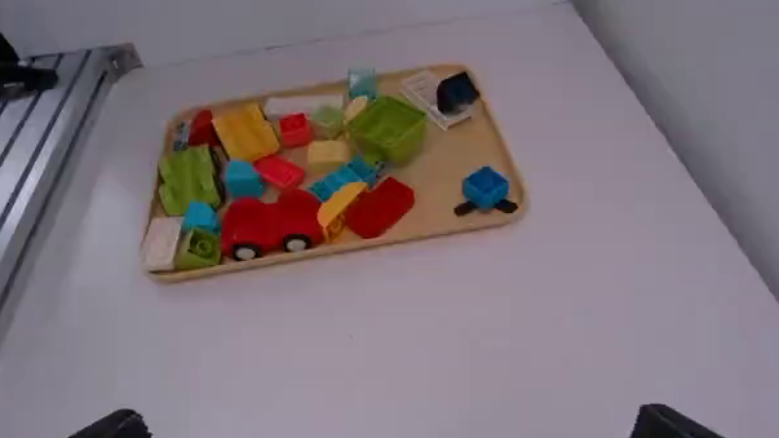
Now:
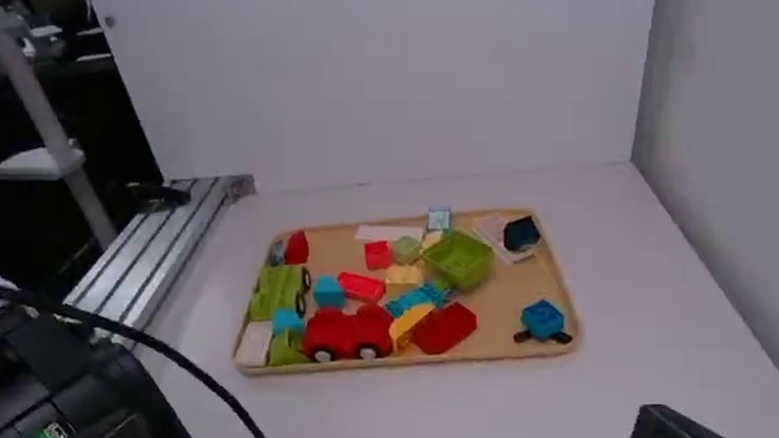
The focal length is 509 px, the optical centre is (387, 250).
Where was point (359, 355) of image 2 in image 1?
[286, 248]
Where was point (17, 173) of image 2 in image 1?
out of view
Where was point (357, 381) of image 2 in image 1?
[287, 276]
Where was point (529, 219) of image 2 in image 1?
[463, 75]
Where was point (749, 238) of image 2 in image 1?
[698, 82]
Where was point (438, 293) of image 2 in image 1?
[369, 169]
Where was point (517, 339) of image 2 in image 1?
[458, 212]
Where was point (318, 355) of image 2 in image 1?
[239, 253]
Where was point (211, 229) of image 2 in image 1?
[92, 115]
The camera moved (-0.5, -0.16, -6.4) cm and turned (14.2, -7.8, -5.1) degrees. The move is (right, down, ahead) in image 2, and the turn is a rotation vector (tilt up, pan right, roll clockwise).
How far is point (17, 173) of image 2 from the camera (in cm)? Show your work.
In image 1: out of view, so can't triangulate
Depth by eye ≈ 109.8 cm
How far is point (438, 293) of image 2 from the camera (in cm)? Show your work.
In image 1: (369, 169)
Lens distortion: small
Corrected for the turn = (369, 169) rotated by (-14.2, 7.8, 5.1) degrees = (440, 298)
Disparity in y = 298 − 293 = 5 px, too small to triangulate
Depth by eye ≈ 57.8 cm
